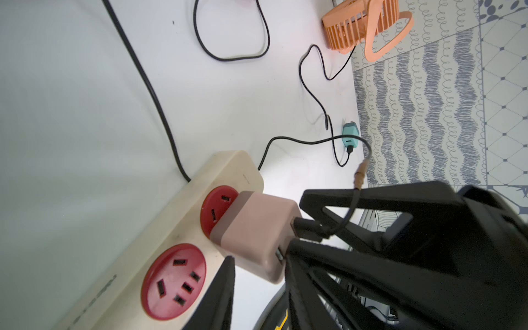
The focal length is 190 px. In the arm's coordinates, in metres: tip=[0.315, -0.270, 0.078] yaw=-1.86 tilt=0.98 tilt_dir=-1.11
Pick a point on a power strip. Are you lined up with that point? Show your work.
Power strip: at (105, 312)
Going straight down, the gripper lands at: (196, 241)
Gap right in the picture ≈ -0.053 m
Gap up in the picture ≈ -0.017 m
Picture right, in the arm's axes = (cos(yaw), sin(yaw)) = (cos(-1.86), sin(-1.86)) = (-0.285, -0.958)
Picture up, in the arm's axes = (-sin(yaw), cos(yaw)) = (0.958, -0.285)
Move = gap right × picture right + gap up × picture up = -0.053 × (-0.285, -0.958) + (-0.017) × (0.958, -0.285) = (-0.001, 0.056) m
New position = tip + move = (0.315, -0.270) + (-0.001, 0.056) = (0.314, -0.214) m
Distance to move = √((-0.001)² + 0.056²) = 0.056 m
Lined up (within 0.02 m)? 0.056 ≥ 0.02, so no
